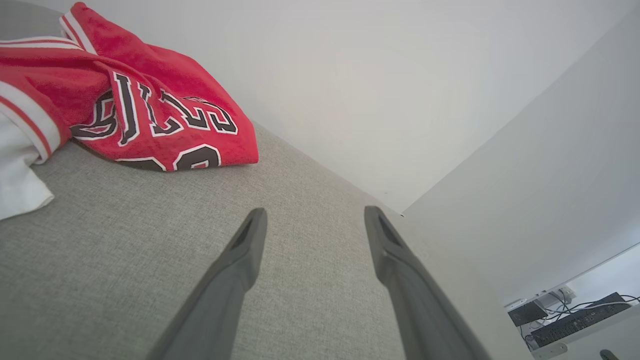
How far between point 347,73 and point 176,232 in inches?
20.09

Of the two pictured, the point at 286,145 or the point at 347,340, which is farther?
the point at 286,145

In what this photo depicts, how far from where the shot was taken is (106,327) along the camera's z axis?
0.134 metres

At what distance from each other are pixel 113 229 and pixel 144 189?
41 mm

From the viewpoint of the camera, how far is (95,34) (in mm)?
247

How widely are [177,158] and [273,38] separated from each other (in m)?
0.420

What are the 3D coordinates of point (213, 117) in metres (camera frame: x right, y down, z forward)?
(-0.107, -0.056, 0.251)

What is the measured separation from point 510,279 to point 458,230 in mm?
483

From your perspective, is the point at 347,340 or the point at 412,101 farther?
the point at 412,101

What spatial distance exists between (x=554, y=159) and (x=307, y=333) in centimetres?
92.2

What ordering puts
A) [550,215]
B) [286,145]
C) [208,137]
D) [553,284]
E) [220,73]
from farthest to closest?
[553,284]
[550,215]
[220,73]
[286,145]
[208,137]

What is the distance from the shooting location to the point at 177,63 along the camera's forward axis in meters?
0.271

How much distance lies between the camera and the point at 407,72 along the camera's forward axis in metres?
0.583

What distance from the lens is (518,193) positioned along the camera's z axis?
2.602 feet

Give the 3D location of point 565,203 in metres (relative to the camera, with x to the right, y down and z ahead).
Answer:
(0.871, 0.110, 0.829)

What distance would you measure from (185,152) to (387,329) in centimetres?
26.7

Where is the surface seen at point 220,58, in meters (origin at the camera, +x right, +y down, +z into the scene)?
(-0.219, -0.255, 0.546)

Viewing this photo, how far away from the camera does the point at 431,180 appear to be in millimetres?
751

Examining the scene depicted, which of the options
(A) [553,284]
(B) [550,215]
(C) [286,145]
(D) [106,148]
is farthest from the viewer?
(A) [553,284]

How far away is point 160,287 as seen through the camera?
16.2 centimetres

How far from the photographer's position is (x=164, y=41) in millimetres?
518

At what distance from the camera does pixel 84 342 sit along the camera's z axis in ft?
0.411

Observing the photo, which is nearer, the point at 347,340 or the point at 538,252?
the point at 347,340
